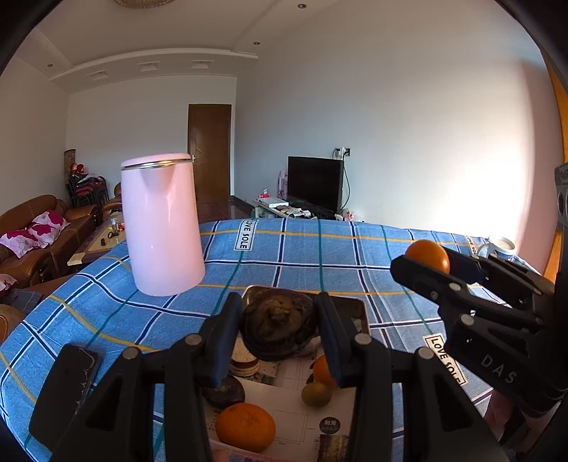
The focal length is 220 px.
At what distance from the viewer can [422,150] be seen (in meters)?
1.081

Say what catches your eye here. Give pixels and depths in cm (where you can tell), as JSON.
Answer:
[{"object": "small green-brown fruit", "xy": [316, 392], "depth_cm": 15.7}, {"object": "black phone", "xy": [66, 387]}, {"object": "pink tin tray", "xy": [360, 309], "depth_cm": 24.6}, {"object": "tall pink kettle", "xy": [161, 227], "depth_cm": 28.2}, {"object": "dark brown mangosteen", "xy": [279, 324], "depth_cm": 9.7}, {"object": "blue checked tablecloth", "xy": [301, 256], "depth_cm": 42.8}]

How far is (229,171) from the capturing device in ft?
14.231

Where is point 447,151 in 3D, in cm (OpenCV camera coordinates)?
(102.8, -55.5, 92.8)

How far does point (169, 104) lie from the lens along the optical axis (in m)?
3.121

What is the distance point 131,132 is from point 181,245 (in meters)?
4.190

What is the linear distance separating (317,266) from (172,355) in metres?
0.363

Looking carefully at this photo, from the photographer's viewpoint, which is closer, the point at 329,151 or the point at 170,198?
the point at 170,198

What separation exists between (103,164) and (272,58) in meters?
3.410

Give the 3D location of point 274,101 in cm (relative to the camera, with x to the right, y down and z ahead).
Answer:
(-4.5, -194.5, 252.7)

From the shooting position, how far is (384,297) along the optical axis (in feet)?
1.062

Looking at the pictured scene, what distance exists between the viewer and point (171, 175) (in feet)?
0.871

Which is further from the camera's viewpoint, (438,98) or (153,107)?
(153,107)

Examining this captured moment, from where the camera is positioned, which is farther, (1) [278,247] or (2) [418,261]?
(1) [278,247]

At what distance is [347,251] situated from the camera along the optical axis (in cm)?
43.3

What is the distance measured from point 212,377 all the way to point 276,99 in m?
3.137

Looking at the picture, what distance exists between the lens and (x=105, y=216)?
7.970 ft

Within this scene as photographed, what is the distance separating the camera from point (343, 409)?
15.3cm
